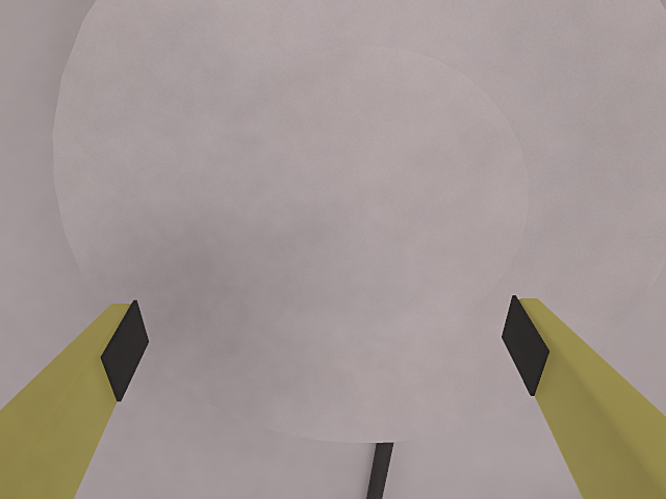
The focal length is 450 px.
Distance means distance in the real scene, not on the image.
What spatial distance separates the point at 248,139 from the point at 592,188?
14.9cm

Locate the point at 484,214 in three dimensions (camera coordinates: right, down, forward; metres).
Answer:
(0.070, -0.016, 0.208)

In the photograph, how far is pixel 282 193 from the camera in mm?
206

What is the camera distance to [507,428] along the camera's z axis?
28.1 centimetres

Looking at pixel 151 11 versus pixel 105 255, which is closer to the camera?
pixel 151 11

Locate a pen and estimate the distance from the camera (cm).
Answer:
[379,470], 28.9 cm

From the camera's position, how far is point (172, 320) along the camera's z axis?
0.756ft

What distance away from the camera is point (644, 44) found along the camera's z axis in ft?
0.516

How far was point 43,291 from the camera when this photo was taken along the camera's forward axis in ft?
0.796

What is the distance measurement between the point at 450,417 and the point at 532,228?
0.114m

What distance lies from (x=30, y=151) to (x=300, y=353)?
165 millimetres

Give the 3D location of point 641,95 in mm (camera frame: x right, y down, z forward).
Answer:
(114, -57, 167)

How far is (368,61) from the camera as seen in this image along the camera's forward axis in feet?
0.583

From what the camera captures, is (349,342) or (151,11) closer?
(151,11)

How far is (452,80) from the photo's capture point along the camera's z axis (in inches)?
7.09

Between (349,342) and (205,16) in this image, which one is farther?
(349,342)

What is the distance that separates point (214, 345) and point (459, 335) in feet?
0.430

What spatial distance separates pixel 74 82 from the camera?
16.8 centimetres
